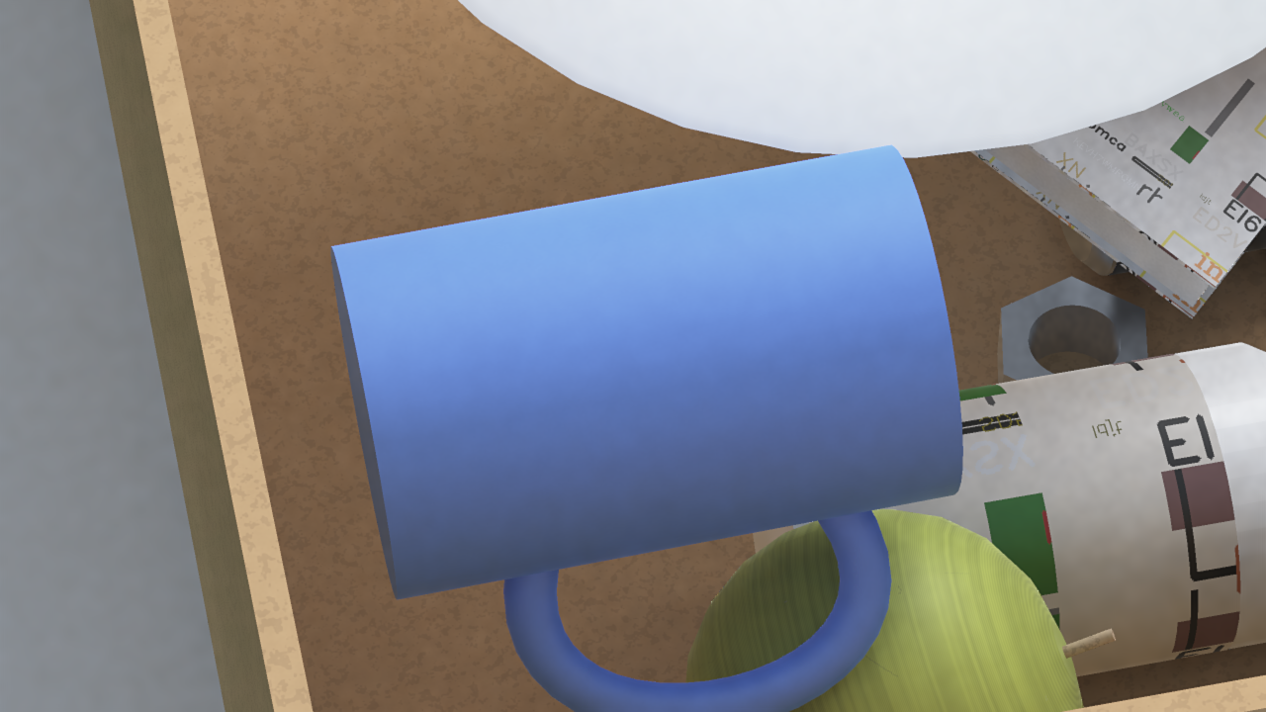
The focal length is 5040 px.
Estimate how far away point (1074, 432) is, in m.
1.044
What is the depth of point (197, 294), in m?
0.873
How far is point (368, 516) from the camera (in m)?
1.111
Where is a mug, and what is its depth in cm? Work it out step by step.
Location: (657, 399)
Edges: (375, 512), (959, 406)
Size in pixels = √((959 − 375)² + (512 − 406)²) = 594 px
Physical size ≈ 10.8 cm
Distance = focal length × physical size / size in pixels = 5040 × 10.8 / 594 = 91.6 cm
